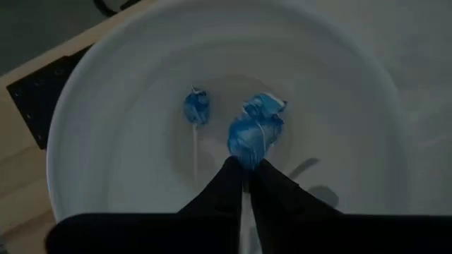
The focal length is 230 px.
Question: Okay, and how long is the blue-wrapped lollipop? (in cm) Answer in JSON.
Answer: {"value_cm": 3.3}

Question: Distance of the blue-wrapped lollipop from the lens? (in cm) Answer in JSON.
Answer: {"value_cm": 9.6}

